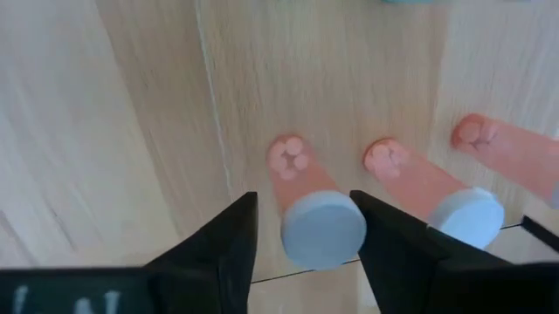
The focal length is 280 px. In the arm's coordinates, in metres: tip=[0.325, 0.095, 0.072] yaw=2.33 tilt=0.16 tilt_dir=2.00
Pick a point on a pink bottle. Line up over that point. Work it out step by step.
Pink bottle: pixel (323, 221)
Spot straight below the gripper: (305, 204)
Offset right in the picture ~ -0.001 m
Offset up in the picture ~ 0.011 m (as if seen from straight overhead; perspective puts the point's pixel below the landing spot)
Picture right, in the arm's axes = (cos(yaw), sin(yaw)) = (cos(2.33), sin(2.33)) = (-0.688, 0.725)
Picture up, in the arm's axes = (-sin(yaw), cos(yaw)) = (-0.725, -0.688)
Move = offset right * picture right + offset up * picture up = -0.001 * (-0.688, 0.725) + 0.011 * (-0.725, -0.688) = (-0.007, -0.008) m
Target = tip + move = (0.325, 0.095) + (-0.007, -0.008) = (0.318, 0.087) m
Distance to move = sqrt((-0.007)**2 + (-0.008)**2) = 0.011 m
Lined up to begin with (within 0.02 m)? 0.011 < 0.02, so yes
